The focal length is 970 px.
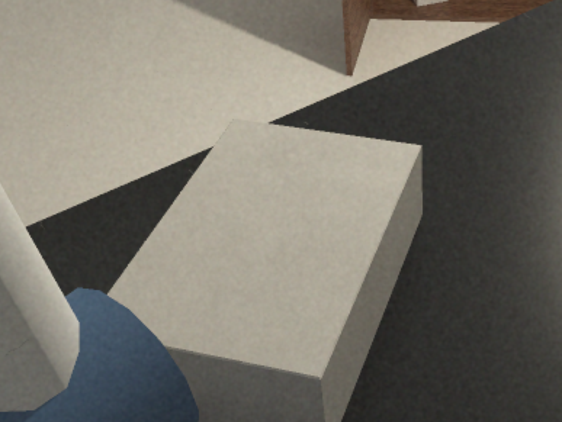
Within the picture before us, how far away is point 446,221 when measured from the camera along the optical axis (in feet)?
1.839

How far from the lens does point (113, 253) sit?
1.865 feet

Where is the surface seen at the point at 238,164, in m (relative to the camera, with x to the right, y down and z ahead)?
(-0.023, -0.025, 0.536)

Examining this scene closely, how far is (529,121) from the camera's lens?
0.630m

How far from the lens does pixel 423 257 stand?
539mm

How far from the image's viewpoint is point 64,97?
7.875 feet

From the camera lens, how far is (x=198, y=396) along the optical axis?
0.452 meters

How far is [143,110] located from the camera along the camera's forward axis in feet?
7.628

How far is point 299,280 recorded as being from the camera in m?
0.460

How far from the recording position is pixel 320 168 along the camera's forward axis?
0.526 m
